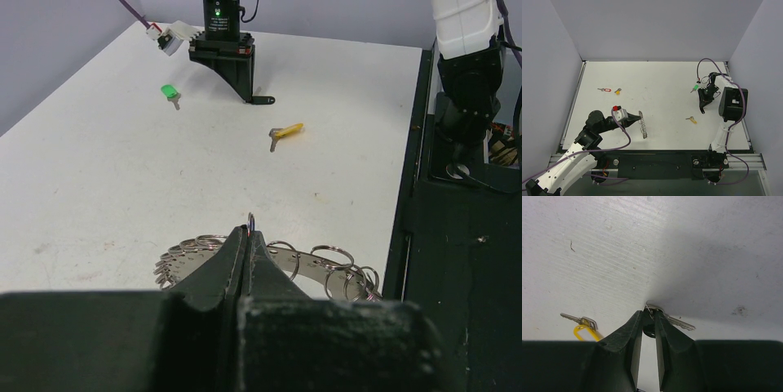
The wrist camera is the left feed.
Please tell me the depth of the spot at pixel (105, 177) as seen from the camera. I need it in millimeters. 505 mm
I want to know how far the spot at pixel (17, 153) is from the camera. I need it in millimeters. 555 mm
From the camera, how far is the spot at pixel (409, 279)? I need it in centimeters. 36.8 cm
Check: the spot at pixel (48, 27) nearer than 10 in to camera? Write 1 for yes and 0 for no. 0
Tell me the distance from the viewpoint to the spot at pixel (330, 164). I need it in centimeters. 47.8 cm
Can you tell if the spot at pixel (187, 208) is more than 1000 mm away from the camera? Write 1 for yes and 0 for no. 0
